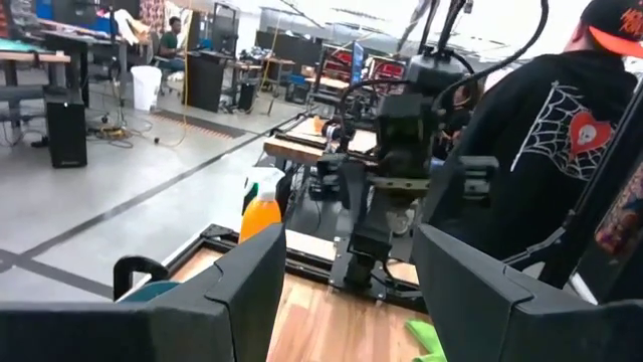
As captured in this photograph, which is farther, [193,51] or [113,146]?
[193,51]

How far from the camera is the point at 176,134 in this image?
424.7cm

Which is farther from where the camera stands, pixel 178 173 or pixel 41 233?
pixel 178 173

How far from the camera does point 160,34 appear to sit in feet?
16.285

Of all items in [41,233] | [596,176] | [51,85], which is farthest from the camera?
[51,85]

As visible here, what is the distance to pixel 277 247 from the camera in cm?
8.8

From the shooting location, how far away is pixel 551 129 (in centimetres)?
74.6

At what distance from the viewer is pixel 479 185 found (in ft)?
1.099

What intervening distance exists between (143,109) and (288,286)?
5.089 metres

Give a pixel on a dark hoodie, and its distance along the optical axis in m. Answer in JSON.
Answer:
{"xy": [544, 151], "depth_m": 0.750}

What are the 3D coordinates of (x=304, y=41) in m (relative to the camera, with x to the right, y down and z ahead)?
(-0.306, -2.333, 5.338)

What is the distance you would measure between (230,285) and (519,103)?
2.955 feet

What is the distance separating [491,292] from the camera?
0.065m

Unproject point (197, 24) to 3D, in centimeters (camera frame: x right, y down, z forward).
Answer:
(-202.4, -255.0, 518.3)

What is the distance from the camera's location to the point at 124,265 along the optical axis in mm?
605

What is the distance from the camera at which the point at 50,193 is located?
2.415 m

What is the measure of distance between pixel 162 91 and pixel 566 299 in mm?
6070

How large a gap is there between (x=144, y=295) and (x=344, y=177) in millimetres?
329
